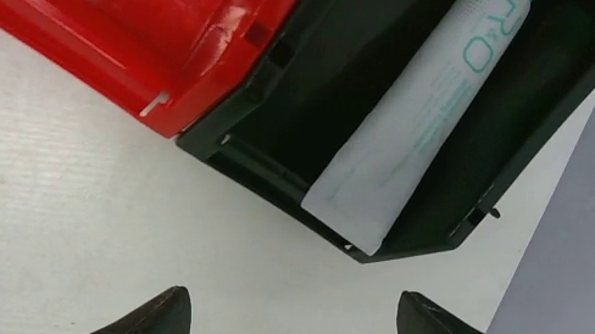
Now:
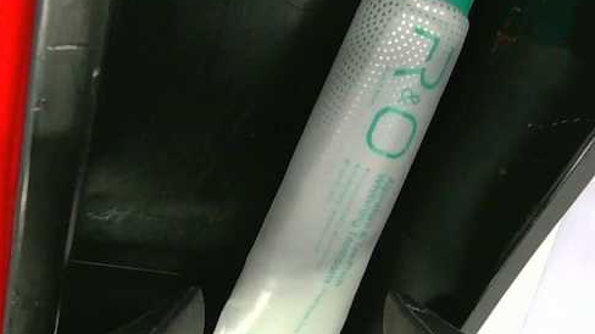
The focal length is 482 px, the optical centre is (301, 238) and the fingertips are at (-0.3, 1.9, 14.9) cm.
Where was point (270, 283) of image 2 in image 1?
[379, 134]
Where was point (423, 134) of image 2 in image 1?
[495, 63]
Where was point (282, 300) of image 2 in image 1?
[383, 152]
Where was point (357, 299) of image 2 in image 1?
[426, 175]
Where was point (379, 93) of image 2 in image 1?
[477, 26]
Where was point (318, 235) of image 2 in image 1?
[419, 109]
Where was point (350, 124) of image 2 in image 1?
[456, 39]
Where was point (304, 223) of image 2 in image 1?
[413, 97]
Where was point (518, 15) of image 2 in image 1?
[559, 9]
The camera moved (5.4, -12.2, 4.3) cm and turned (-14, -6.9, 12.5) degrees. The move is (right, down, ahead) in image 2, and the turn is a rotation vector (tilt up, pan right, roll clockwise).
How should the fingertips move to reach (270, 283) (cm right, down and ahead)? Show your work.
In image 1: (379, 134)
Lens distortion: small
With the camera's turn undone = (379, 134) rotated by (14, 6.9, -12.5) degrees = (409, -26)
Parallax in y = -26 - 283 = -309 px
Pixels from centre = -26 - 238 = -264 px
Depth = (focal length * move down - pixels from centre * move ahead) / parallax = (482 * (-12.2) - (-264) * 4.3) / (-309) = (-5880.4 - (-1135.2)) / (-309) = -4745.2 / (-309) = 15.4 cm
Right of the camera = (x - centre x) * depth / focal length = (270 - 301) * 15.4 / 482 = -1.0 cm
Down from the camera = (y - centre y) * depth / focal length = (283 - 238) * 15.4 / 482 = 1.4 cm
Offset = (right, down, depth) - fingertips = (-1.0, 1.4, 15.4) - (-0.3, 1.9, 14.9) = (-0.7, -0.5, 0.5) cm
Between the fingers? maybe
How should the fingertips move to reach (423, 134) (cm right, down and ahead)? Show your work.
In image 1: (495, 63)
Lens distortion: small
With the camera's turn undone = (495, 63) rotated by (14, 6.9, -12.5) degrees = (535, -158)
Parallax in y = -158 - 134 = -292 px
Pixels from centre = -158 - 238 = -396 px
Depth = (focal length * move down - pixels from centre * move ahead) / parallax = (482 * (-12.2) - (-396) * 4.3) / (-292) = (-5880.4 - (-1702.8)) / (-292) = -4177.6 / (-292) = 14.3 cm
Right of the camera = (x - centre x) * depth / focal length = (423 - 301) * 14.3 / 482 = 3.6 cm
Down from the camera = (y - centre y) * depth / focal length = (134 - 238) * 14.3 / 482 = -3.1 cm
Offset = (right, down, depth) - fingertips = (3.6, -3.1, 14.3) - (-0.3, 1.9, 14.9) = (3.9, -5.0, -0.6) cm
Between the fingers? no
